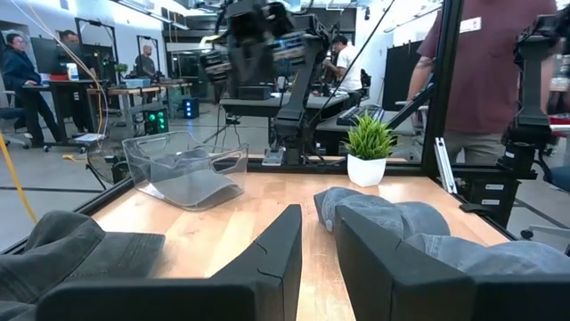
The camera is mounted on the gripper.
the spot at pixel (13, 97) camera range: 3407 mm
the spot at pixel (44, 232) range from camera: 373 mm
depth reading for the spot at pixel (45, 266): 311 mm
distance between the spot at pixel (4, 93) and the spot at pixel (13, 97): 89 mm
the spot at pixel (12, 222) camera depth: 2004 mm
